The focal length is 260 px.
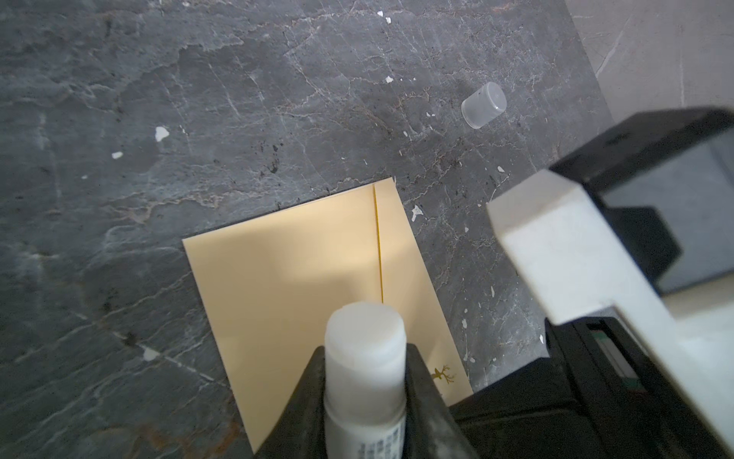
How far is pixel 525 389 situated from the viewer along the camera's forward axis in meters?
0.099

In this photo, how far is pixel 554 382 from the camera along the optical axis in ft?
0.315

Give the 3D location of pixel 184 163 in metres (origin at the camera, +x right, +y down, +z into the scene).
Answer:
(-0.076, -0.021, 0.106)

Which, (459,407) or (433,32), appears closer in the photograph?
(459,407)

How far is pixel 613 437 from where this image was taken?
0.075 metres

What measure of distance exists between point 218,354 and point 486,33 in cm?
34.5

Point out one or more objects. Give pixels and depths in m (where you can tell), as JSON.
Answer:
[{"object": "clear cap", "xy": [484, 104]}, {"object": "uncapped white glue stick", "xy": [363, 337], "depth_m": 0.067}]

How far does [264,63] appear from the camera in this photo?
13.5 centimetres

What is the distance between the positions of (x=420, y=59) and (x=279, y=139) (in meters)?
0.139

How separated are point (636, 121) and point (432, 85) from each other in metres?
0.161

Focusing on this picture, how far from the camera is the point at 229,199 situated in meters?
0.112

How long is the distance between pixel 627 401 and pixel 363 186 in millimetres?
131

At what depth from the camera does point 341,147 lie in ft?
0.482

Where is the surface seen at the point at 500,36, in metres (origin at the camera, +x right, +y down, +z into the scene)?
(0.151, -0.190, 0.288)

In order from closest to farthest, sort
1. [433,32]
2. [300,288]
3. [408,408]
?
[408,408] → [300,288] → [433,32]

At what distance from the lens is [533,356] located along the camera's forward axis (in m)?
0.188

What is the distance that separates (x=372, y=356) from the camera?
6.4cm

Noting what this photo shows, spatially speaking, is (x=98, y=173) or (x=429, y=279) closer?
(x=98, y=173)
